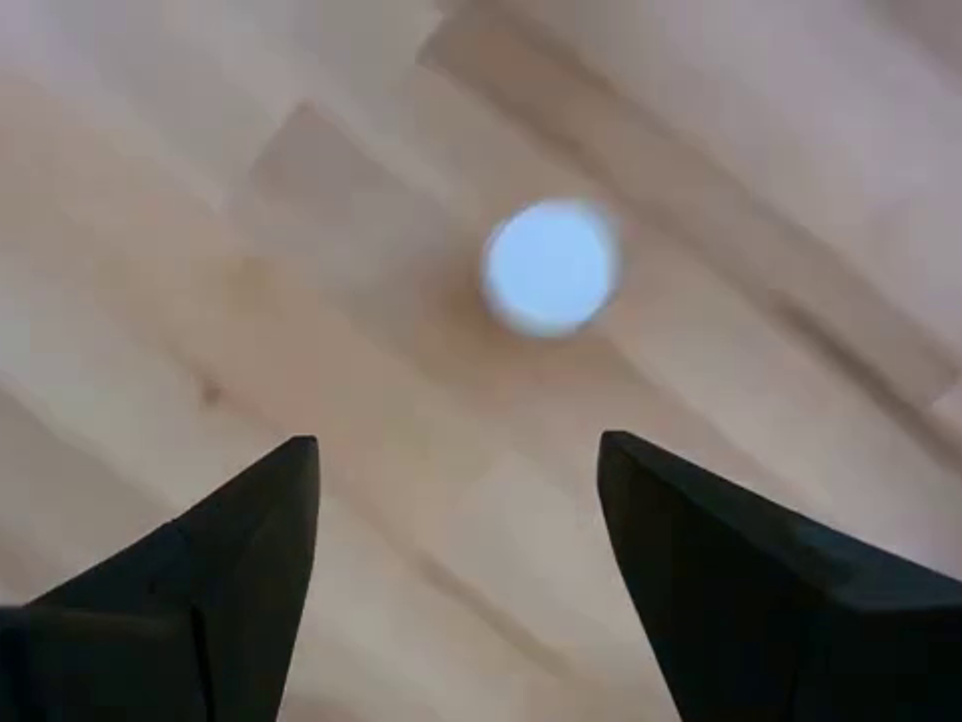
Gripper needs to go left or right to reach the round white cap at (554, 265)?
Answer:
right
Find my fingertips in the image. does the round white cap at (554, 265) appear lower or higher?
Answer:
higher
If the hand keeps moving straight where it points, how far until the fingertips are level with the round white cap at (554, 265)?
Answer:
0.038 m
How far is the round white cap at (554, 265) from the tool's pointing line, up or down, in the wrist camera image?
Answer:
up by 0.026 m
